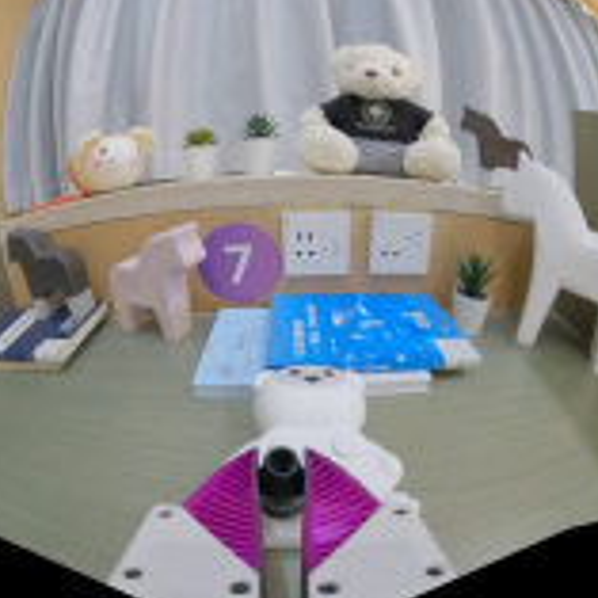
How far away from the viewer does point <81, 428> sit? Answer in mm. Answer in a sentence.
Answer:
Relative to the camera, point <81, 428> sits at a depth of 259 millimetres.
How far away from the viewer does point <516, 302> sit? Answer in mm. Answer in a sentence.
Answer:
Relative to the camera, point <516, 302> sits at a depth of 484 millimetres.
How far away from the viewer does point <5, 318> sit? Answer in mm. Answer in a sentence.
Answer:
Relative to the camera, point <5, 318> sits at a depth of 415 millimetres.
